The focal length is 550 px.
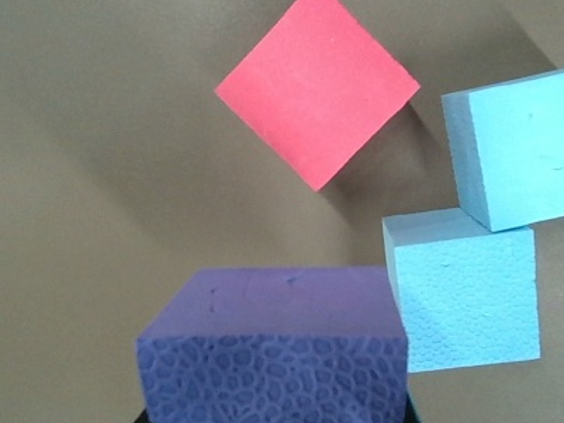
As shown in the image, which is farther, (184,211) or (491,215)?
(184,211)

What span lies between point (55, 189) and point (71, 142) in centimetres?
2.7

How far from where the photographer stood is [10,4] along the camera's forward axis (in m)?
0.289

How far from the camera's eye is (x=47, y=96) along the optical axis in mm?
296

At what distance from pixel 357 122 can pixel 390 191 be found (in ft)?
0.238

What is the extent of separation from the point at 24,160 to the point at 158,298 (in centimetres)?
10.3

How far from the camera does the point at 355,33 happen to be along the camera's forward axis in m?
0.218

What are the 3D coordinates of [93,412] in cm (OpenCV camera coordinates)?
(-11.1, 11.9, 32.8)

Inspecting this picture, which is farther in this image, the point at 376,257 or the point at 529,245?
the point at 376,257

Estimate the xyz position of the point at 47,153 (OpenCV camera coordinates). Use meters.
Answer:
(-0.126, -0.031, 0.301)

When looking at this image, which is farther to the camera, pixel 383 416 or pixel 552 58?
pixel 552 58

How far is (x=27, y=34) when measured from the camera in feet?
0.955

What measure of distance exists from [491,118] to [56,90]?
0.720 ft

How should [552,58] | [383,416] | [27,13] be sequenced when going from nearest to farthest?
[383,416] → [552,58] → [27,13]

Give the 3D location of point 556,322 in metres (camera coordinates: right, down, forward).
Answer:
(0.152, 0.062, 0.291)

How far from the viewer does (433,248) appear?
0.229 m

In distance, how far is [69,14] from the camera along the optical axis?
28.7 centimetres

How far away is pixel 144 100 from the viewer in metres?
0.291

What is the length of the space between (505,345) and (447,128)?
0.361ft

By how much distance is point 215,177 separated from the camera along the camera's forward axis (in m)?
0.295

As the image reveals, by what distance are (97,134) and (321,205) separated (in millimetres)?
125

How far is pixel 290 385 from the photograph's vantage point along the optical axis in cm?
12.4

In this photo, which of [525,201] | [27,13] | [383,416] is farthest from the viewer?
[27,13]
